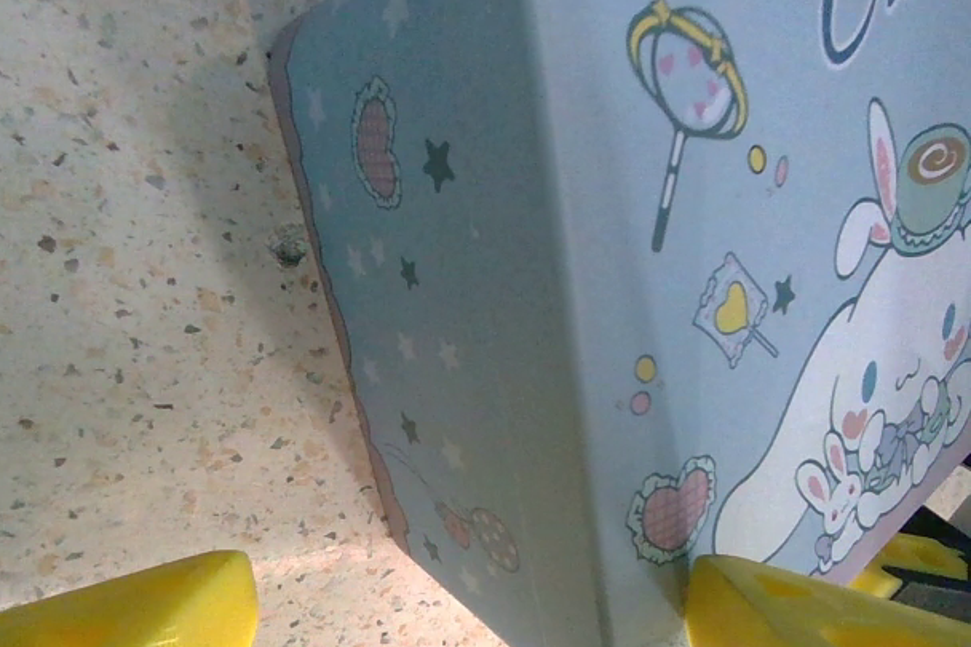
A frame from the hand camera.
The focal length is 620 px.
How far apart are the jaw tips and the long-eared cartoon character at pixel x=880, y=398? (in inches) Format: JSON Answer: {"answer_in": 3.3}
